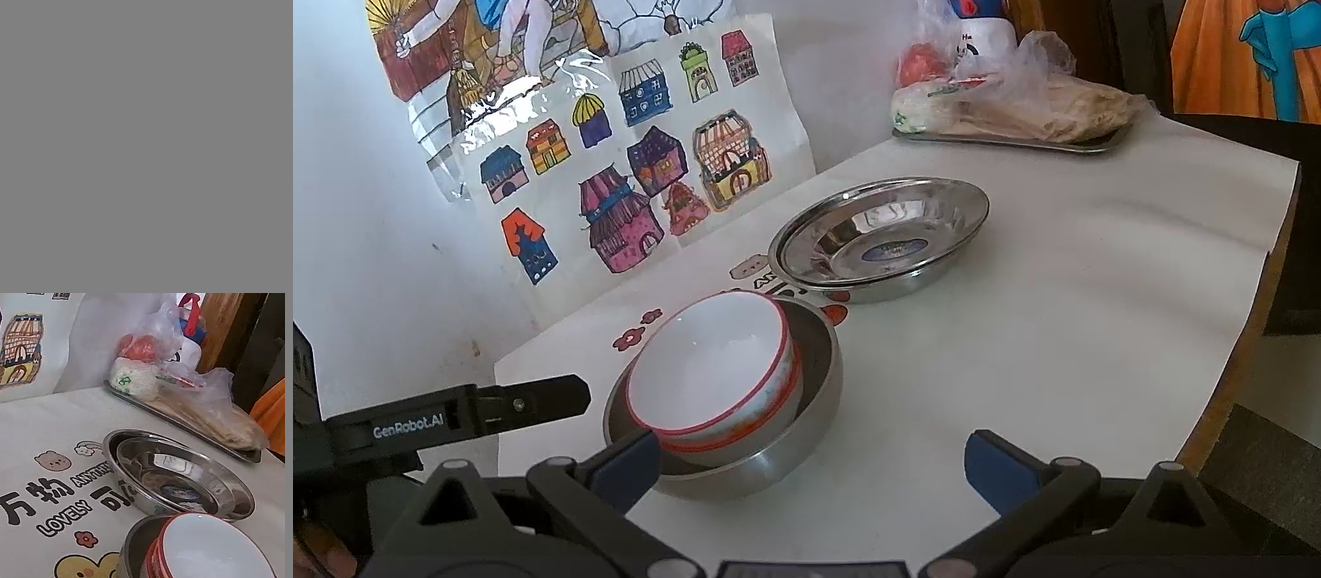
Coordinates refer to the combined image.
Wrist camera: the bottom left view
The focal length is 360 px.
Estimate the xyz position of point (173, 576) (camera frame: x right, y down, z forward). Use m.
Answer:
(0.018, 0.073, 0.179)

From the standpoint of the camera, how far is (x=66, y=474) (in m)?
0.343

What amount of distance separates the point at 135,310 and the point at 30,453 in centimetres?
40.5

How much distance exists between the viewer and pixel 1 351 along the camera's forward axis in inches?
15.63

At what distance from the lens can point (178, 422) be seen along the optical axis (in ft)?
1.982

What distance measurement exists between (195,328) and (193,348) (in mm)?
42

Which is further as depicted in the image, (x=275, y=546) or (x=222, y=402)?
(x=222, y=402)

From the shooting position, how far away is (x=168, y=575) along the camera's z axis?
180mm

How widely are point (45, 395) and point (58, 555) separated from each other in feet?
1.045

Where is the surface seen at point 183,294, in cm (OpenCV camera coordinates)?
(9.8, -31.3, 75.6)

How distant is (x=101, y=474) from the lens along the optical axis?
1.218ft

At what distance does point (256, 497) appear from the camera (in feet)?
1.608

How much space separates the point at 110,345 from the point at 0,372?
0.267 meters

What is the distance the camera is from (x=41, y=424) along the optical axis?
1.380 ft

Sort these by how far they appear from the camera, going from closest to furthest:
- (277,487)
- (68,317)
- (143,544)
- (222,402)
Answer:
(143,544) < (68,317) < (277,487) < (222,402)

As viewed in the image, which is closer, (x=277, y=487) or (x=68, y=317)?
(x=68, y=317)

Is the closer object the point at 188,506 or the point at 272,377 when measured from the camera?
the point at 188,506

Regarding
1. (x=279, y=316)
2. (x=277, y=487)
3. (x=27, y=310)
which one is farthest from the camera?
(x=279, y=316)

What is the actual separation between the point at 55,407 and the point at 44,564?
0.289m

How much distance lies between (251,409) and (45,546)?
2.970 feet

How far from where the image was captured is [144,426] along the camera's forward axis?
21.82 inches

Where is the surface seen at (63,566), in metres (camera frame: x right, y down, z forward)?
(-0.054, 0.090, 0.233)

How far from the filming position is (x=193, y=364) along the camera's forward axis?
71.8 cm
